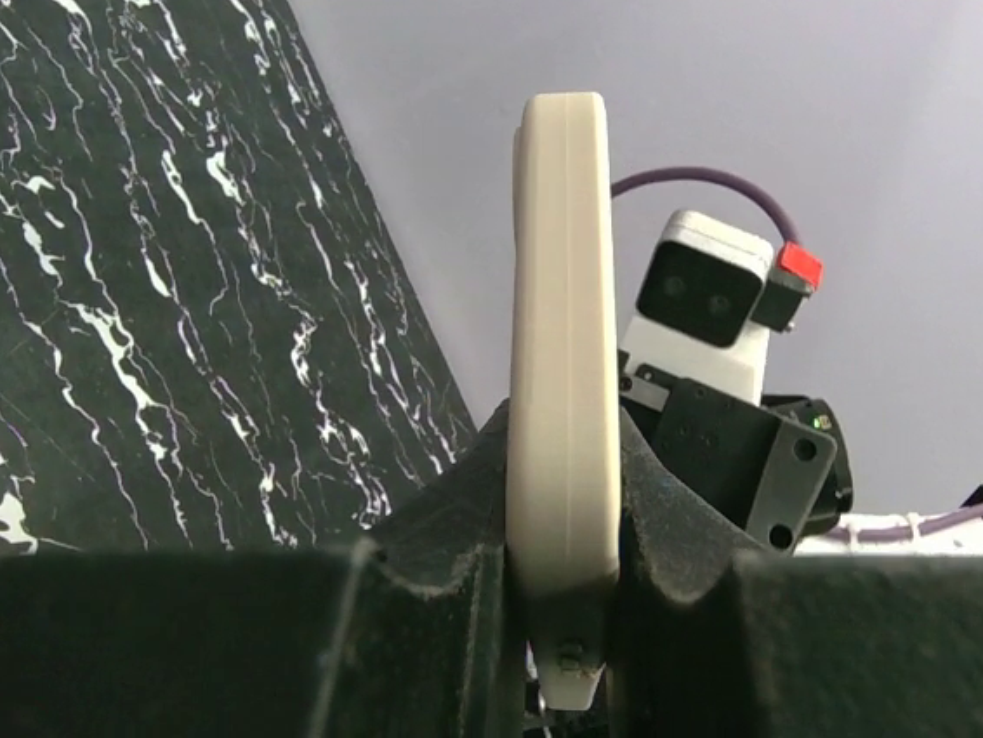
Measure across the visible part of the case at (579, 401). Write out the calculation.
Actual size ~ 1.2 cm
Edge pixels: (511, 401), (617, 401)
Apparent size = 617 - 511 = 106 px
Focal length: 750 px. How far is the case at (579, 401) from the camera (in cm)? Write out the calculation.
Distance = focal length * actual size / apparent size = 750 * 1.2 / 106 = 8.5 cm
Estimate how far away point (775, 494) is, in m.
0.250
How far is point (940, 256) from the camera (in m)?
0.718
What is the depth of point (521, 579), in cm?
8.4
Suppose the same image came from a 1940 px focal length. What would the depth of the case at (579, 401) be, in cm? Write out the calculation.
Distance = focal length * actual size / apparent size = 1940 * 1.2 / 106 = 22.0 cm
